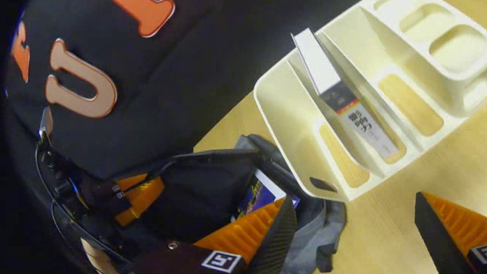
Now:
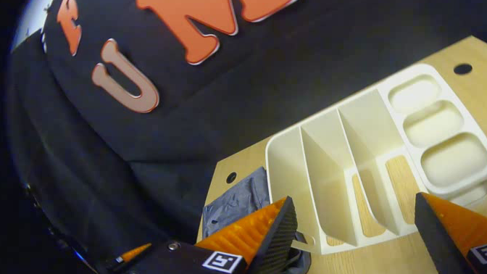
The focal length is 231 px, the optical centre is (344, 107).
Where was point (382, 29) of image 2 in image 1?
out of view
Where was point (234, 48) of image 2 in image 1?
[191, 7]
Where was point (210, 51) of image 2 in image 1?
[165, 16]
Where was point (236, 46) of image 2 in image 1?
[193, 4]
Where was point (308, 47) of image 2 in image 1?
out of view
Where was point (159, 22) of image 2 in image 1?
[107, 2]
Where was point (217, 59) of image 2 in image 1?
[173, 23]
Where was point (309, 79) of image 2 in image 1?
[274, 27]
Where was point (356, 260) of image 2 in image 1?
[388, 192]
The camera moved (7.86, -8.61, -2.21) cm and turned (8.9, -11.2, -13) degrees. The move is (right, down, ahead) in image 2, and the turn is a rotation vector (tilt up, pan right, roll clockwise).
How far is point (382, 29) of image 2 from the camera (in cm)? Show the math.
Match in image 1: out of view, so can't triangulate
Depth by eye ≈ 59.6 cm
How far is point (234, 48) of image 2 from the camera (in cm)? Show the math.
Match in image 1: (191, 7)
Lens distortion: too large to triangulate
Depth by eye ≈ 53.0 cm
